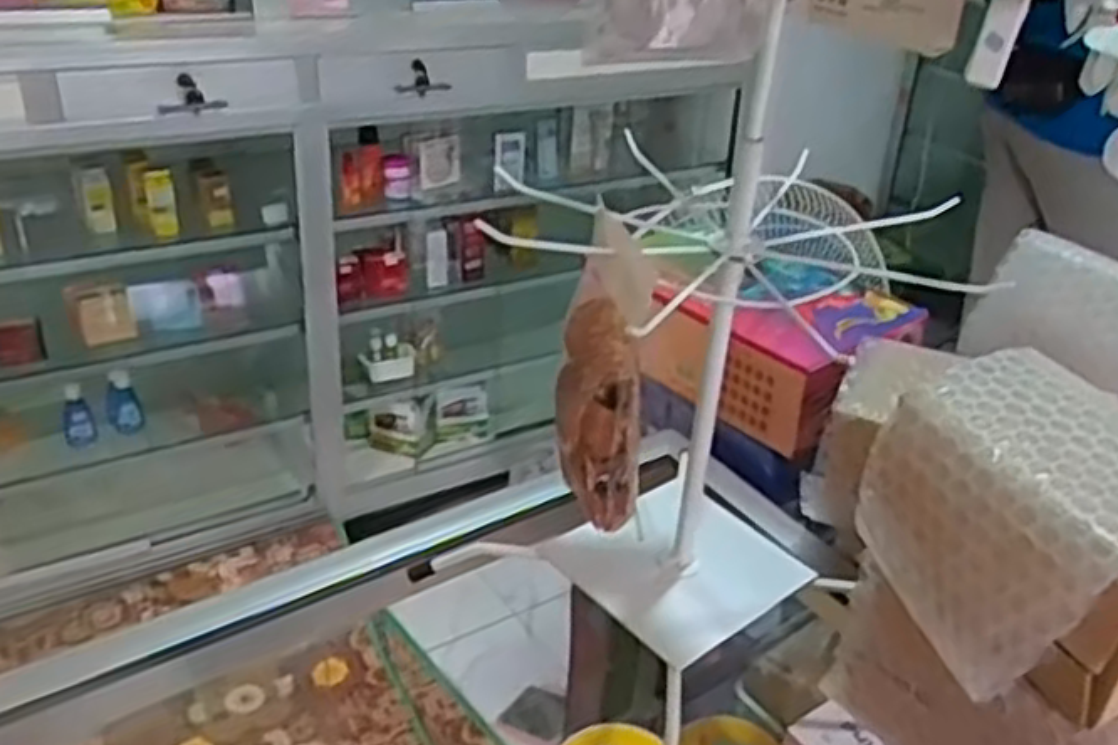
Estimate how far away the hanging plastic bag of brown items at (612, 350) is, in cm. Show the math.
Endpoints: (616, 215), (588, 520)
Actual span ≈ 13.3 cm
Span in the image = √((616 - 588)² + (520 - 215)²) = 306 px
Focal length ≈ 1060 px
Depth = focal length × actual span / span in the image = 1060 × 13.3 / 306 = 46.1 cm
